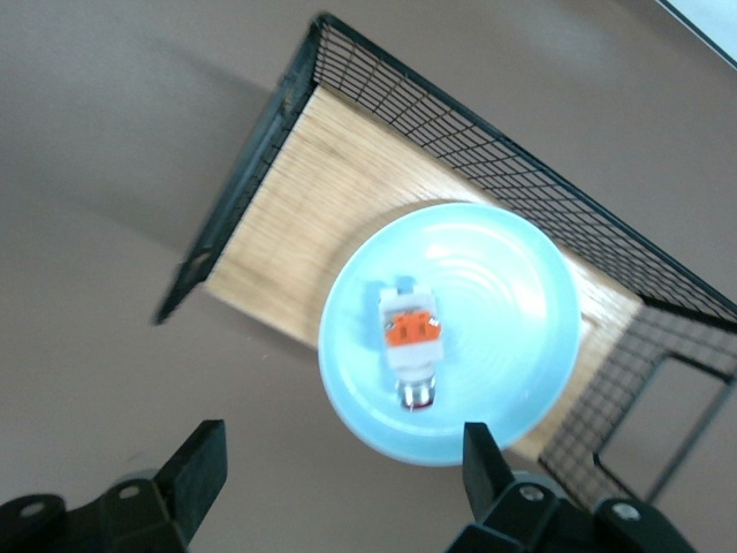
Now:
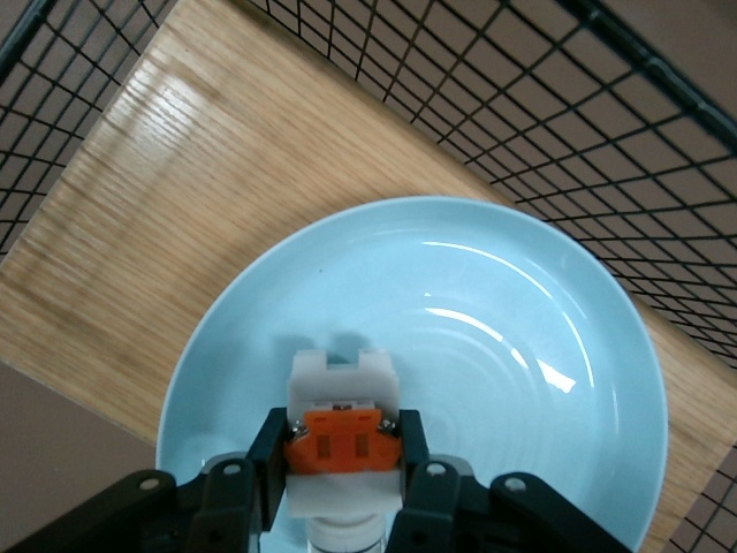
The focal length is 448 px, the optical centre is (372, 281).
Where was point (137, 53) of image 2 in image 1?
[289, 131]
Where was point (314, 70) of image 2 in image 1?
[384, 132]
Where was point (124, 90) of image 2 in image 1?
[283, 152]
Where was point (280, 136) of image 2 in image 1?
[367, 171]
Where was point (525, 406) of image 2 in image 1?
[506, 312]
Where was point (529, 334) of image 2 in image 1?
[507, 272]
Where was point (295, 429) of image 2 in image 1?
[388, 325]
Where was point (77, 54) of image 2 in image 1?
[267, 140]
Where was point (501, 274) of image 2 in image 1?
[490, 240]
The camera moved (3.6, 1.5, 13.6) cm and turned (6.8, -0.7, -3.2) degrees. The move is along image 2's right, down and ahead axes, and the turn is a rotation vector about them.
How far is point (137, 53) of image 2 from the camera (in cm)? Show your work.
Same point in image 1: (289, 131)
Lens distortion: small
Without the rotation = (289, 131) rotated by (-6.8, 0.7, 3.2) degrees = (304, 184)
Shift in x = 304 − 137 = 167 px
Pixels from centre = 304 − 372 = -68 px
Depth = (focal length × move right − pixels from centre × move ahead) / shift = (448 × 3.6 − (-68) × 13.6) / 167 = (1612.8 − (-924.8)) / 167 = 2537.6 / 167 = 15.2 cm
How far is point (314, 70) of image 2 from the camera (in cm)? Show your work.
Same point in image 1: (384, 132)
Lens distortion: small
Without the rotation = (384, 132) rotated by (-6.8, 0.7, 3.2) degrees = (396, 190)
Shift in y = 190 − 70 = 120 px
Pixels from centre = 190 − 281 = -91 px
Depth = (focal length × move down − pixels from centre × move ahead) / shift = (448 × 1.5 − (-91) × 13.6) / 120 = (672 − (-1237.6)) / 120 = 1909.6 / 120 = 15.9 cm
